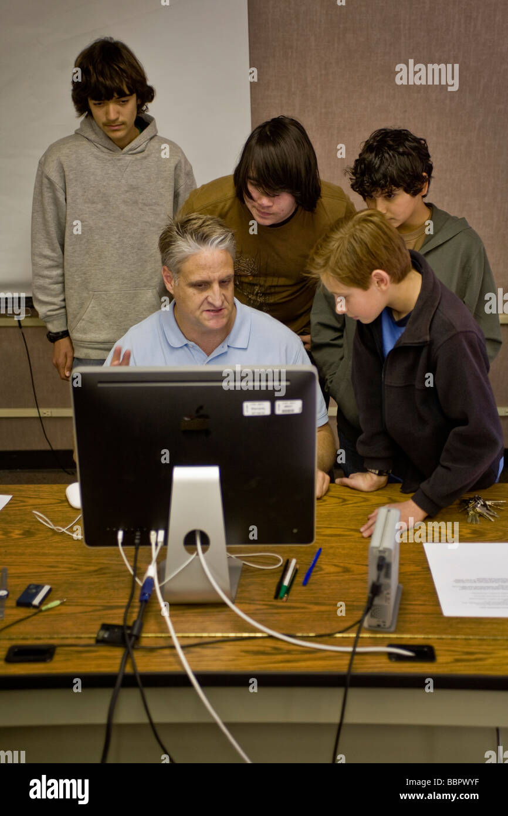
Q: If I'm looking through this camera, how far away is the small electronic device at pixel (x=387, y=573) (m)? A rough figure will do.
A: 2.1 m
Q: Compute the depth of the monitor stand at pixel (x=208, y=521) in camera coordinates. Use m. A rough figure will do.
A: 2.2 m
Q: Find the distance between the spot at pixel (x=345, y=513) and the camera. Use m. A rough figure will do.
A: 2.6 m
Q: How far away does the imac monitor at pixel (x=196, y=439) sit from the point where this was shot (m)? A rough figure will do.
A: 2.2 m
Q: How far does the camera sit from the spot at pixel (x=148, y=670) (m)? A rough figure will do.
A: 2.1 m
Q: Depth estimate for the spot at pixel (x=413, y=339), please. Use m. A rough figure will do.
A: 2.5 m
